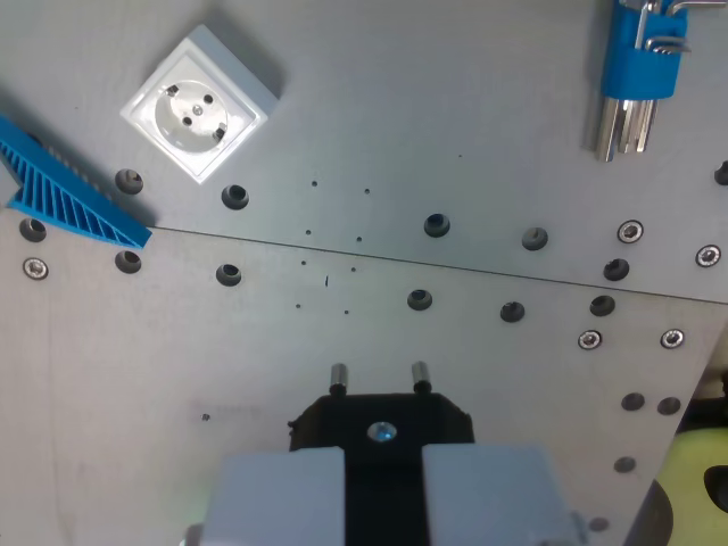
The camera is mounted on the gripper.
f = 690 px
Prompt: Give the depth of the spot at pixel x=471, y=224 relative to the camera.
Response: 0.482 m

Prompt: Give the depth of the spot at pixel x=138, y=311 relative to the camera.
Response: 0.510 m

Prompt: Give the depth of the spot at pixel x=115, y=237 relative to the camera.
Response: 0.449 m

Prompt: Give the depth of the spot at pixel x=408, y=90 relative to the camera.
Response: 0.439 m

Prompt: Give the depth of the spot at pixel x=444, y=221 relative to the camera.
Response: 0.480 m

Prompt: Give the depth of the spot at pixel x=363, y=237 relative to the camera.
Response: 0.485 m

